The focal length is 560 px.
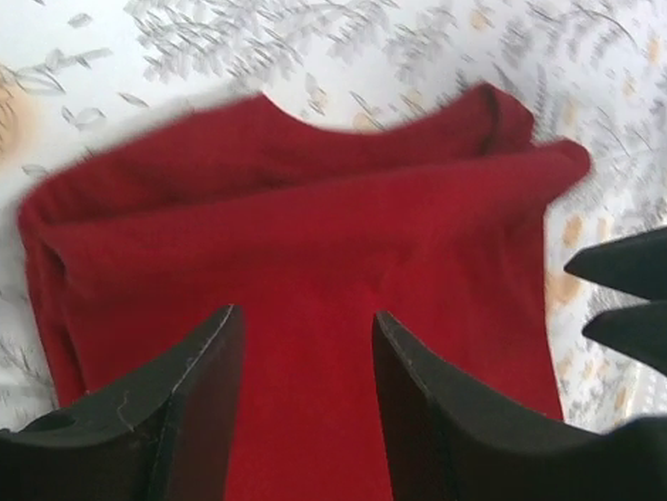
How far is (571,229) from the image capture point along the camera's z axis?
1.238ft

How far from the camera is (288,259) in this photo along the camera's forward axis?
0.195 meters

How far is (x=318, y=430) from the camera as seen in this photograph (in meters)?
0.225

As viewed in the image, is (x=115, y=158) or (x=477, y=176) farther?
(x=477, y=176)

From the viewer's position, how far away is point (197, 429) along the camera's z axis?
8.9 centimetres

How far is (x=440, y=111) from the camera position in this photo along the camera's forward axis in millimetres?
264

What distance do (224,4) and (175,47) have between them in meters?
0.024

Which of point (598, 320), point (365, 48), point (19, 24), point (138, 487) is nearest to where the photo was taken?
point (138, 487)

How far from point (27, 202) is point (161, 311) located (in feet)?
0.166

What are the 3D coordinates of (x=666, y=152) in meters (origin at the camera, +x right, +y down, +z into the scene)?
(0.267, -0.079, 0.455)

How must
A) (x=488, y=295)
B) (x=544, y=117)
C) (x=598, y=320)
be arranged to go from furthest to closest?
(x=544, y=117) → (x=488, y=295) → (x=598, y=320)

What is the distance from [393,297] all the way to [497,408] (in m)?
0.160

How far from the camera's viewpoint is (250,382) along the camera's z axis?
0.202 metres

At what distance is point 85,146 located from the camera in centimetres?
16.5

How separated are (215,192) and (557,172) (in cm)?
17.2

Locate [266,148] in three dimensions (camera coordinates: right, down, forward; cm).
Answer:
(-2.4, -3.7, 19.9)

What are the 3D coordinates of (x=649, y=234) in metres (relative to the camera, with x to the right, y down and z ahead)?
(0.125, -0.006, 0.225)

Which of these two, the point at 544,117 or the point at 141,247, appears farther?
the point at 544,117

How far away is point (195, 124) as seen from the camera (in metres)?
0.180

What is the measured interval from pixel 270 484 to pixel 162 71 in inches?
6.14

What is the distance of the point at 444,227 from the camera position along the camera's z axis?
235 mm

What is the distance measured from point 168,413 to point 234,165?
4.92 inches

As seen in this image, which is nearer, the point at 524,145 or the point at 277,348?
the point at 277,348
